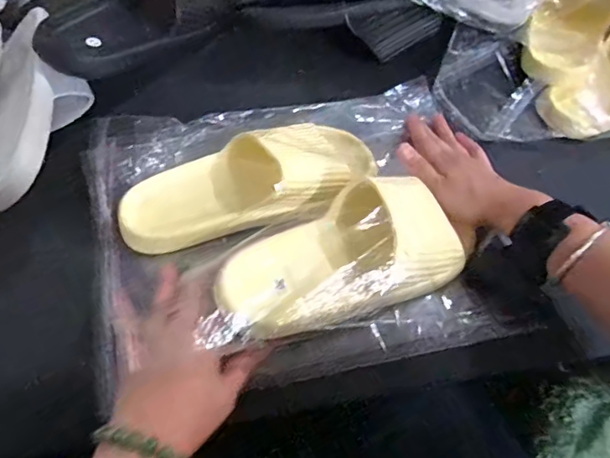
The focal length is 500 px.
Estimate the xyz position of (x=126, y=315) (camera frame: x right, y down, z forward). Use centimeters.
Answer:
(-14.6, 7.1, 40.5)

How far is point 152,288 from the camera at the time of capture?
42.5cm

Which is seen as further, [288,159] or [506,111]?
[506,111]

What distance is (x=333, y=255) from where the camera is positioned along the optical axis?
0.431m

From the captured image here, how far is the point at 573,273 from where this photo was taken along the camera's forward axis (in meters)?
0.399

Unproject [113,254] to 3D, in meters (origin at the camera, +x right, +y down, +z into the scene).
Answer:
(-0.178, 0.024, 0.460)

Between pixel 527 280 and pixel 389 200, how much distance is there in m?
0.139

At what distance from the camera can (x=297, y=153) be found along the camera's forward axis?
0.456m

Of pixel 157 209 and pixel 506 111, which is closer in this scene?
pixel 157 209

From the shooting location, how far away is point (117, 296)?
42.4 centimetres

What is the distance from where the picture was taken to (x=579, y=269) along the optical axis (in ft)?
1.301

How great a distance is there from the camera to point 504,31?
555 millimetres

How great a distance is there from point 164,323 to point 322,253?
0.142 metres

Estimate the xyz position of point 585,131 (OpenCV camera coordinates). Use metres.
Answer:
(0.302, -0.105, 0.535)

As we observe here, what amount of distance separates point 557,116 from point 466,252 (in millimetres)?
220

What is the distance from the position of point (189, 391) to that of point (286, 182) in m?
0.195

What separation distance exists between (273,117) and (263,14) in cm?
12.5

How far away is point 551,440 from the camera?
0.595 meters

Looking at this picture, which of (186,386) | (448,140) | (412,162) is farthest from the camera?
(448,140)

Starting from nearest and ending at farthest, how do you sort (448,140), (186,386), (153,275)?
(186,386) < (153,275) < (448,140)

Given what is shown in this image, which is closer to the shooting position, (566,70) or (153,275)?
(153,275)

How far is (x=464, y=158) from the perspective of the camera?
49.9cm

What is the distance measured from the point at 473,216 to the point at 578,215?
0.274ft
